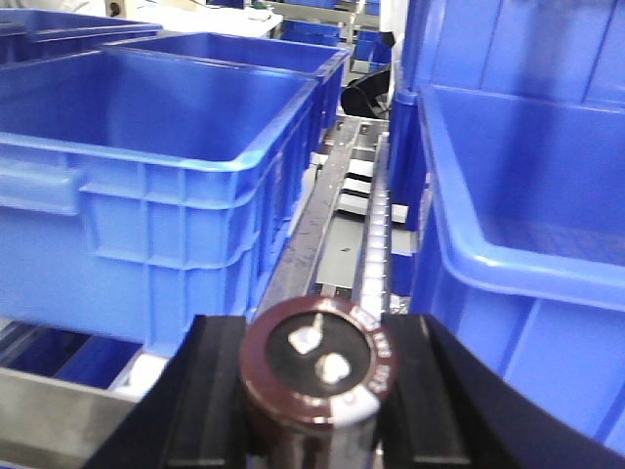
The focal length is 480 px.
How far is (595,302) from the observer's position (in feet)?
0.719

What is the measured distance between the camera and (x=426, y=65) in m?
0.636

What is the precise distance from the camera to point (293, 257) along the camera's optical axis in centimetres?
49.9

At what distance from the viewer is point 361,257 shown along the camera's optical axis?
57.3 centimetres

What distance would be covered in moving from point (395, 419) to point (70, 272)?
0.328 m

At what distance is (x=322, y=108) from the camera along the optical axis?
2.321 ft

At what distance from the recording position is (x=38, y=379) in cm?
31.8

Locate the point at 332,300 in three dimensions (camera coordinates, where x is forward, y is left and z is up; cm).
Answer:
(9.9, -0.4, -1.7)

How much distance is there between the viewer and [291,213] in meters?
0.583

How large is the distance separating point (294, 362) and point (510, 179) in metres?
0.632

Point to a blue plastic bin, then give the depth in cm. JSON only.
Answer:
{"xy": [145, 194], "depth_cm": 31.3}

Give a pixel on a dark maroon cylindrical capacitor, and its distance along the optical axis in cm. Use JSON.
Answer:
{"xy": [317, 356], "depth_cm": 8.8}

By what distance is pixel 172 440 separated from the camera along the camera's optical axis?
73mm

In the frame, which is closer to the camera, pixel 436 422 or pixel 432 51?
pixel 436 422

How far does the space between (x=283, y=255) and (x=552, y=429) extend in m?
0.434

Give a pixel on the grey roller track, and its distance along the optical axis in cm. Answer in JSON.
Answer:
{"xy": [373, 225], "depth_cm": 64.5}

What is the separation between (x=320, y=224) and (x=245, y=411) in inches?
19.48

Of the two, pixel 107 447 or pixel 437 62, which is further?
pixel 437 62

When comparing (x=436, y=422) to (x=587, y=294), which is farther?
(x=587, y=294)

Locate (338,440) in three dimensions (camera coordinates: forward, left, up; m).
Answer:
(0.079, -0.004, -0.036)
